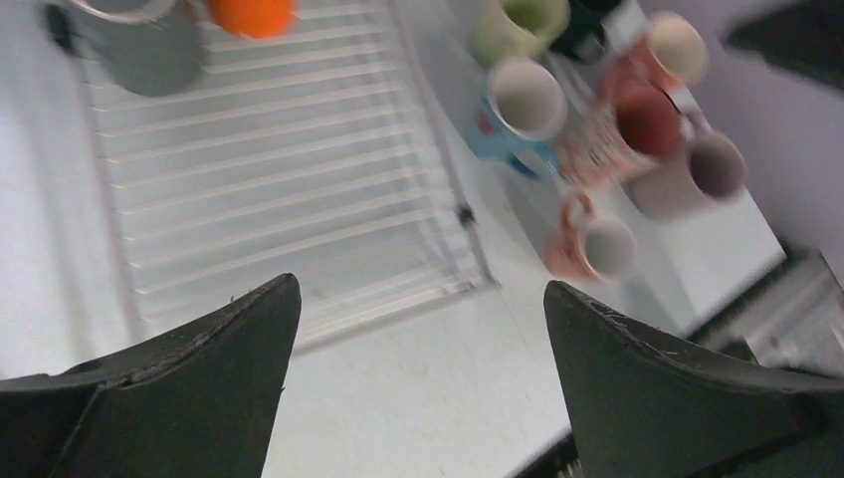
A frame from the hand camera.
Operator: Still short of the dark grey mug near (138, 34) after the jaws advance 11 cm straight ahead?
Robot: yes
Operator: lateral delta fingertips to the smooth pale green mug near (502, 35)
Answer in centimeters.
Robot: right 8.9 cm
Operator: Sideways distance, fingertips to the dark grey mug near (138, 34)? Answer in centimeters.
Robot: left 20.9 cm
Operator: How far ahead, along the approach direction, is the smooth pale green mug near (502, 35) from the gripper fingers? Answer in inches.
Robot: 15.6 in
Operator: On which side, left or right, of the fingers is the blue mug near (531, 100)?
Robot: right
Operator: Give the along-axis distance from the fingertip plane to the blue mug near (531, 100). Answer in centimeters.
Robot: 33.1 cm
